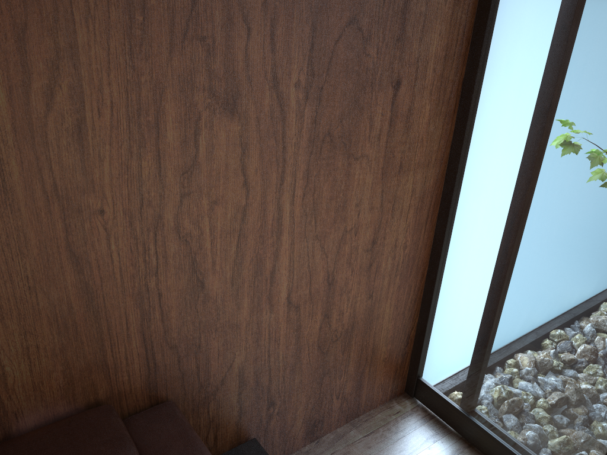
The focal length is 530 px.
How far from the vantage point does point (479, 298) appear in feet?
5.76

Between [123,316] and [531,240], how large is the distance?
1.15 m

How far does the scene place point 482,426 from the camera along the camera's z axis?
6.10 ft

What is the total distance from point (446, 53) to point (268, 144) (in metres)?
0.63

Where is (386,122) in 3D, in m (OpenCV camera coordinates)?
(0.21, -0.30, 1.48)

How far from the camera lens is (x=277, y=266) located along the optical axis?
144 centimetres

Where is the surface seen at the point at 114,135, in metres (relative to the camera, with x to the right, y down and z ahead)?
(-0.39, -0.19, 1.04)

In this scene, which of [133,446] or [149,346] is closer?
[133,446]

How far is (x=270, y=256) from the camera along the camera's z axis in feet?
4.63

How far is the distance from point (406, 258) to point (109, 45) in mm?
1161

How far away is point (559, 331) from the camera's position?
1544 millimetres

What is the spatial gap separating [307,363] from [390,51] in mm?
973

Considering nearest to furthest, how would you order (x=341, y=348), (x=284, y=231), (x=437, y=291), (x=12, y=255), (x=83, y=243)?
(x=12, y=255)
(x=83, y=243)
(x=284, y=231)
(x=341, y=348)
(x=437, y=291)

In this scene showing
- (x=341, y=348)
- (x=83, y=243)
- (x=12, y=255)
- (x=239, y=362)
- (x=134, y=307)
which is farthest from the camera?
(x=341, y=348)

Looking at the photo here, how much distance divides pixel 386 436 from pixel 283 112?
1.28 metres

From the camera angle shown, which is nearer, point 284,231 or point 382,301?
point 284,231

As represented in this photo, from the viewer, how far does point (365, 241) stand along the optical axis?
163 cm

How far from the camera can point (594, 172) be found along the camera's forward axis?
137cm

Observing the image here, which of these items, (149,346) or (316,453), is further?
(316,453)

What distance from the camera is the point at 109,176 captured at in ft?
3.48

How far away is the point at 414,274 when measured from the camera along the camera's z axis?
1856 mm

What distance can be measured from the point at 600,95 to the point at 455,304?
0.83m

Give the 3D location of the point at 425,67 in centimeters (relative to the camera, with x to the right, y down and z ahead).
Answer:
(32, -46, 149)
